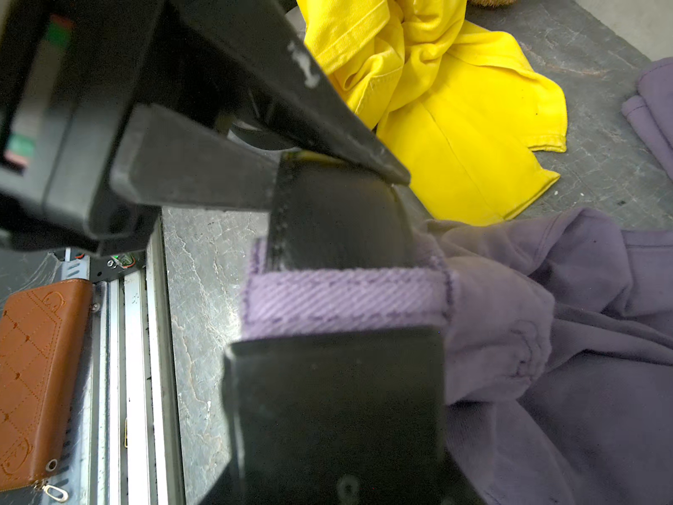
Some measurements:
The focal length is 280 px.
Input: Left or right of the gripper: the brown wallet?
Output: left
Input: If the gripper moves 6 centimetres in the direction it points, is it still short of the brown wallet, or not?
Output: yep
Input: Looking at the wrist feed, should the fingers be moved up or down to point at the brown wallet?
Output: down
